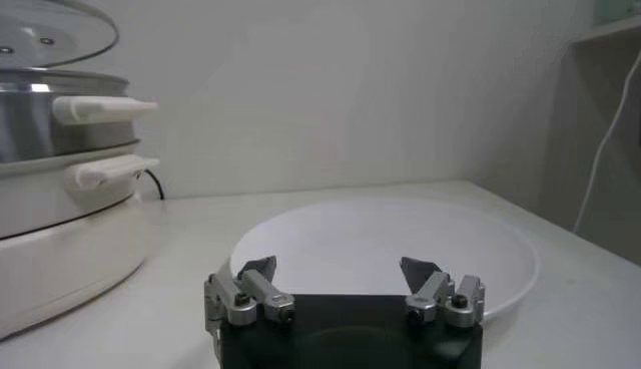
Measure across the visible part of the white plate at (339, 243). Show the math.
Actual span ≈ 29.5 cm
Edge pixels: (250, 231), (538, 271)
Span in pixels = √((538 - 250)² + (271 - 231)²) = 291 px
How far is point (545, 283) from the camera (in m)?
0.316
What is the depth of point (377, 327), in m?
0.138
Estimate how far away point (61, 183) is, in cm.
28.5
